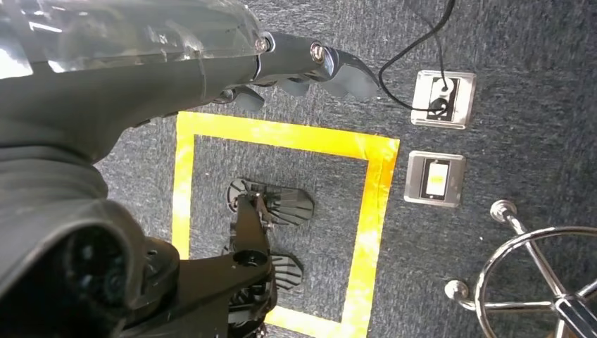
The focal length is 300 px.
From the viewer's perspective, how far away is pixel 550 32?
0.54m

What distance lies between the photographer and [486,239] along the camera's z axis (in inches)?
24.67

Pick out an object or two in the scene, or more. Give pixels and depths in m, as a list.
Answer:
- yellow tape square [281,212]: 0.724 m

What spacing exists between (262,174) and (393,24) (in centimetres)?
43.3

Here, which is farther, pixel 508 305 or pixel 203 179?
pixel 203 179

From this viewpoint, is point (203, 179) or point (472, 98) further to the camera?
point (203, 179)

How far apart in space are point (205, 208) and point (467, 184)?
2.042 ft

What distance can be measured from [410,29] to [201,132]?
0.53m

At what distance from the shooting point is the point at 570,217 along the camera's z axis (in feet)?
1.91

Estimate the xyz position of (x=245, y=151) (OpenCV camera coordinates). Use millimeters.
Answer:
(-128, -38, 739)

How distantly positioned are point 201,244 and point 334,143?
1.491ft

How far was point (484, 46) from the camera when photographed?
0.57 metres

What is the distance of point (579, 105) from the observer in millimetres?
549

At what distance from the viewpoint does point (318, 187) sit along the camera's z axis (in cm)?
70.4

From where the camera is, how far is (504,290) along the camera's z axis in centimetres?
64.0

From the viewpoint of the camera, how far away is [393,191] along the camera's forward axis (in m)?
0.66

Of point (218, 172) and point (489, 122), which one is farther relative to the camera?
point (218, 172)

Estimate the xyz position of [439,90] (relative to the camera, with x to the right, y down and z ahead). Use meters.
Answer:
(0.280, -0.150, 0.598)
